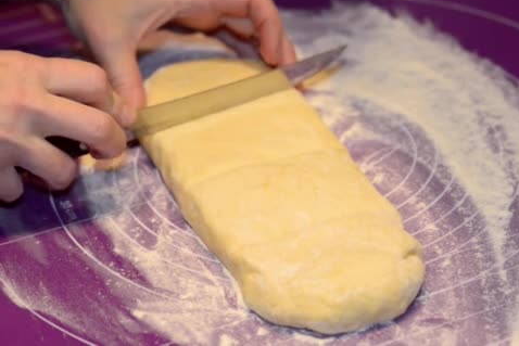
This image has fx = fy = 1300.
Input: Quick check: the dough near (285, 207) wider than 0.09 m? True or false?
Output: True
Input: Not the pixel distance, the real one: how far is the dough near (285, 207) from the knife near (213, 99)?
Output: Estimated: 0.134 m.
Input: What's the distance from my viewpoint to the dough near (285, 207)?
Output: The dough near (285, 207) sits about 0.915 m away.
